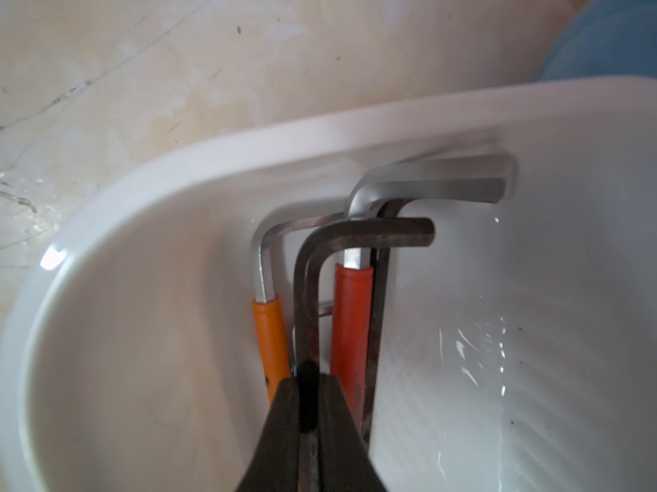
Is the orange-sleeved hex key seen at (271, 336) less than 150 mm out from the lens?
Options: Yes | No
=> Yes
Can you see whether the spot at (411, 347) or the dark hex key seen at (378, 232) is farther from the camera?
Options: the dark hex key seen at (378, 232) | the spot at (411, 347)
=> the spot at (411, 347)
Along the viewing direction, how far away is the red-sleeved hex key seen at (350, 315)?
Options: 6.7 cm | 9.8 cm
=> 9.8 cm
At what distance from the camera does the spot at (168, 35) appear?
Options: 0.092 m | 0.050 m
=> 0.092 m
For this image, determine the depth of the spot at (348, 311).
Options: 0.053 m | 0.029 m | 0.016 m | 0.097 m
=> 0.097 m
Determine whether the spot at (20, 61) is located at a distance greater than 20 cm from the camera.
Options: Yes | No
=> No
